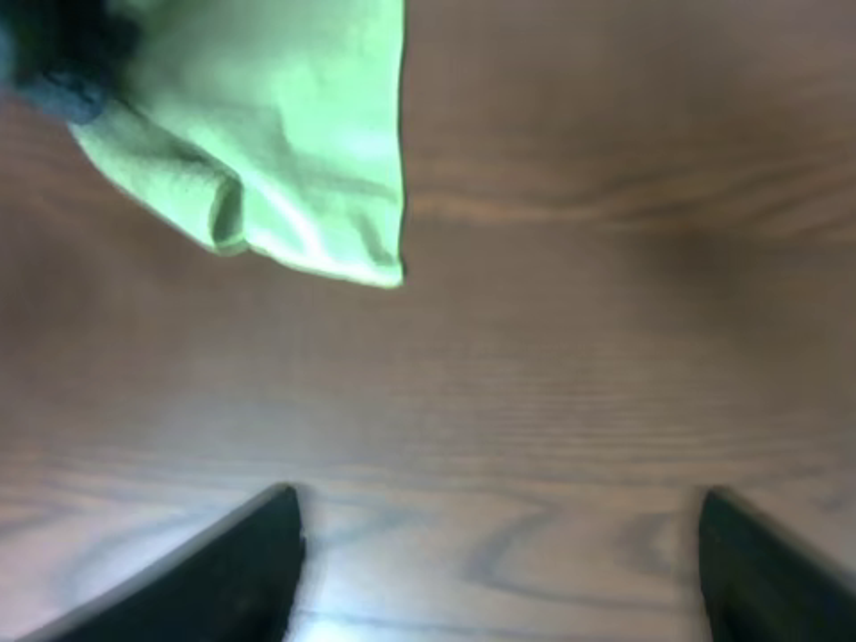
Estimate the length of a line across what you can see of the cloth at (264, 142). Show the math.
Real size ≈ 19.9 cm
Edge pixels: (79, 141), (398, 143)
Size in the image = √((398 - 79)² + (143 - 141)²) = 319 px
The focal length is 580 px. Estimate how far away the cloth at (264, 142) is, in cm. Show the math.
Depth = focal length × real size / size in the image = 580 × 19.9 / 319 = 36.2 cm
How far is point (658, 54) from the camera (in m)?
0.406
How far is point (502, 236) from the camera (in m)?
0.375
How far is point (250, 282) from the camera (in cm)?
35.8
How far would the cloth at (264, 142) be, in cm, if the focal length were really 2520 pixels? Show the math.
Depth = focal length × real size / size in the image = 2520 × 19.9 / 319 = 157.2 cm
